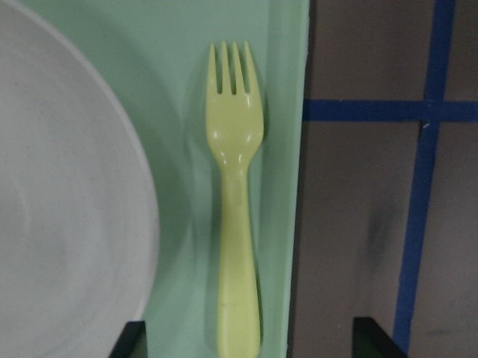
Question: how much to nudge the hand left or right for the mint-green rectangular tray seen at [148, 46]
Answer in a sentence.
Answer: In the left-right direction, the mint-green rectangular tray seen at [148, 46] is displaced from the claw by 4.4 centimetres to the left.

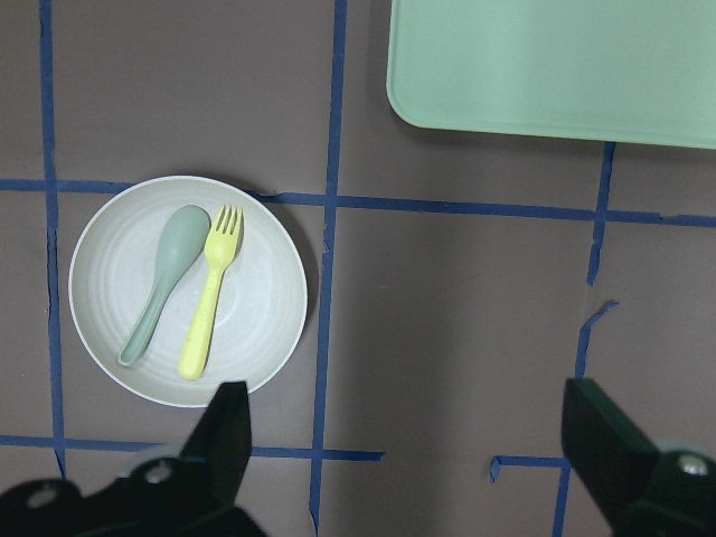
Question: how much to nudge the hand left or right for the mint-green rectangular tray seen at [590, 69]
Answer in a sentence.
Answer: In the left-right direction, the mint-green rectangular tray seen at [590, 69] is displaced from the claw by 16.8 centimetres to the right.

